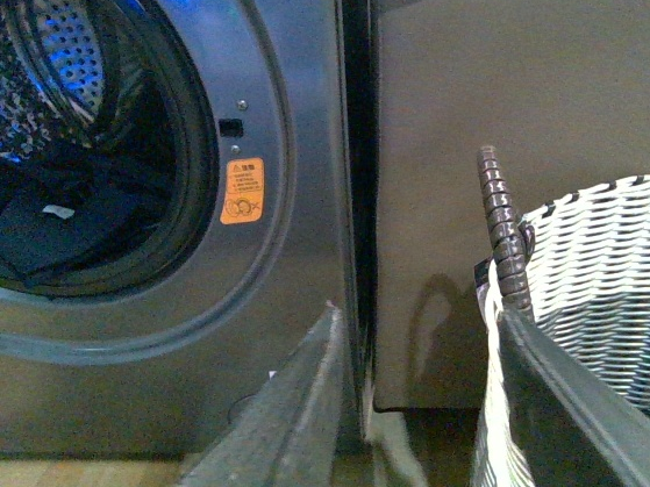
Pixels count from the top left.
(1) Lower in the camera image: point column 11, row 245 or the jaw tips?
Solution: The jaw tips
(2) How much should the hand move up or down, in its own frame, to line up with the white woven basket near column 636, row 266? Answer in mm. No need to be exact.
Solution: down: 188
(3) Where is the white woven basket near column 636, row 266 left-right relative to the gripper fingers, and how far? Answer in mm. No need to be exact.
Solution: right: 238
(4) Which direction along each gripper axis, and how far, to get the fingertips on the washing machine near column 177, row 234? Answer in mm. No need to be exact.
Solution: left: 185, down: 155, forward: 275
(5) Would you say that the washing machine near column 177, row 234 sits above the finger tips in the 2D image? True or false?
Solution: True
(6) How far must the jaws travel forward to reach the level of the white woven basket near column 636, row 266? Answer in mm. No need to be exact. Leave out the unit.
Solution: 273
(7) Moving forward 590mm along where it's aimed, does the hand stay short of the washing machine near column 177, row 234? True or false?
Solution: False
